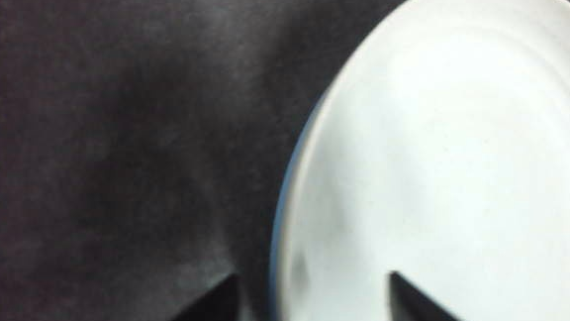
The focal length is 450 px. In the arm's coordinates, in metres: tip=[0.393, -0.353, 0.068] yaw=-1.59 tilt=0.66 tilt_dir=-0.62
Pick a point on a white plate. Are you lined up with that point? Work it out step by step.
White plate: pixel (457, 187)
Going straight down, the gripper lands at: (291, 281)
Offset right in the picture: about 0.076 m
Offset up in the picture: about 0.035 m
Picture right, in the arm's axes = (cos(yaw), sin(yaw)) = (cos(-1.59), sin(-1.59)) = (-0.019, -1.000)
Picture up, in the arm's axes = (-sin(yaw), cos(yaw)) = (1.000, -0.019)
Move = offset right * picture right + offset up * picture up = 0.076 * (-0.019, -1.000) + 0.035 * (1.000, -0.019) = (0.034, -0.077) m
Target = tip + move = (0.393, -0.353) + (0.034, -0.077) = (0.427, -0.430) m
Length of the move = sqrt(0.034^2 + (-0.077)^2) = 0.084 m
Lined up (within 0.02 m)? 0.084 >= 0.02, so no
